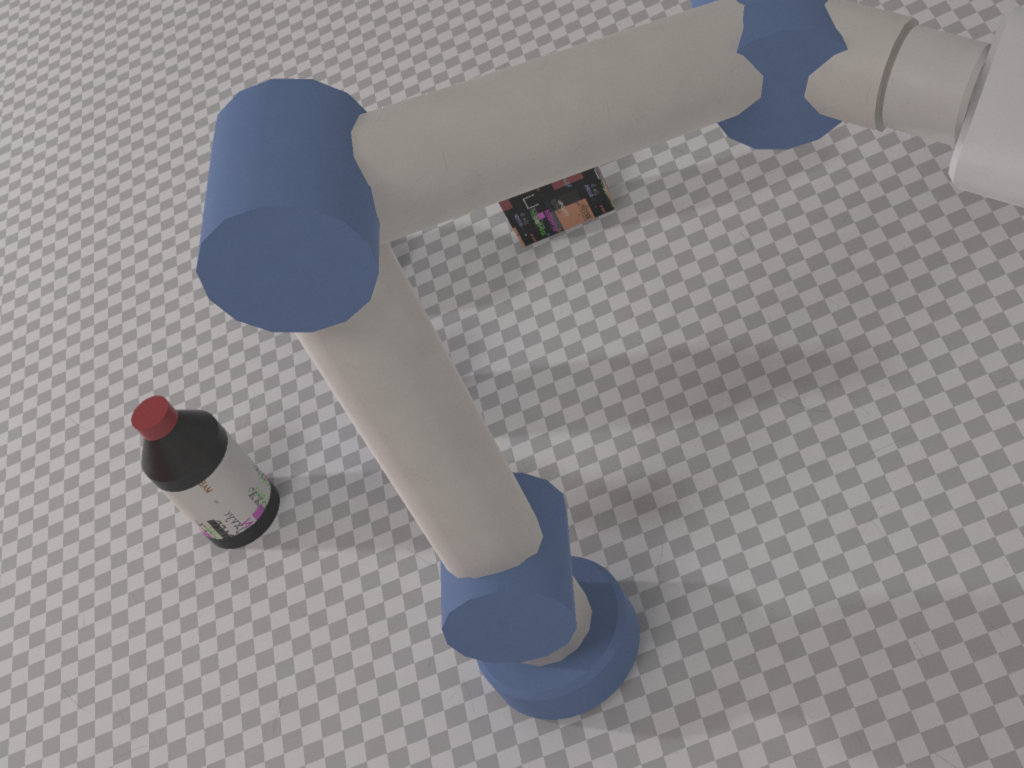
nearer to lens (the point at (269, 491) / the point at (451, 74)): The point at (269, 491).
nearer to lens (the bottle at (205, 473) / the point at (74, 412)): The bottle at (205, 473).
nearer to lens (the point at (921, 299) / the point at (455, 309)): The point at (921, 299).
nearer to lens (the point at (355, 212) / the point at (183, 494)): The point at (355, 212).
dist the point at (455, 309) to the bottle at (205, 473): 24.9 centimeters.
